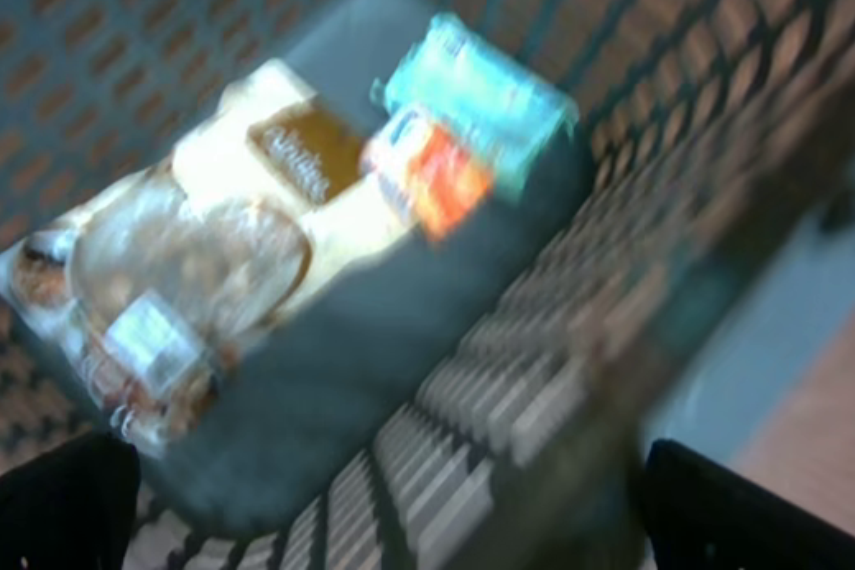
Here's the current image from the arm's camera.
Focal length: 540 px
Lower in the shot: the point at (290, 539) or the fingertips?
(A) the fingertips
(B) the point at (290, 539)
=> (B) the point at (290, 539)
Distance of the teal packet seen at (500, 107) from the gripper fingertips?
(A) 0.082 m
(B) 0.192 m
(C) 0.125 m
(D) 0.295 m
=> (D) 0.295 m
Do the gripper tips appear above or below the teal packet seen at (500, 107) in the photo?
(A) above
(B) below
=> (B) below
